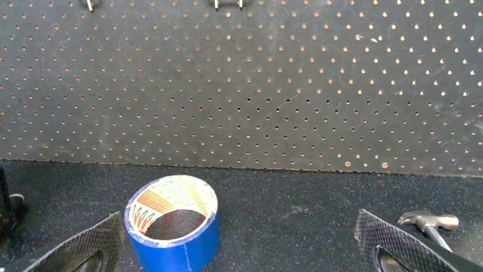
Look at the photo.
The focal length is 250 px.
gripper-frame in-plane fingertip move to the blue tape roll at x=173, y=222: 0.079 m to the left, then 0.146 m down
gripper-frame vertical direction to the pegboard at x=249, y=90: down
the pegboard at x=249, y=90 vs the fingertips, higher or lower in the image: higher
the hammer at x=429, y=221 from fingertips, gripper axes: 0.202 m to the right, then 0.131 m down, then 0.121 m forward
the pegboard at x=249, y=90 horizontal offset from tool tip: 0.007 m to the right
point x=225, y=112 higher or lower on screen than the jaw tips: higher
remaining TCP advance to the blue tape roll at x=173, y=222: 0.130 m
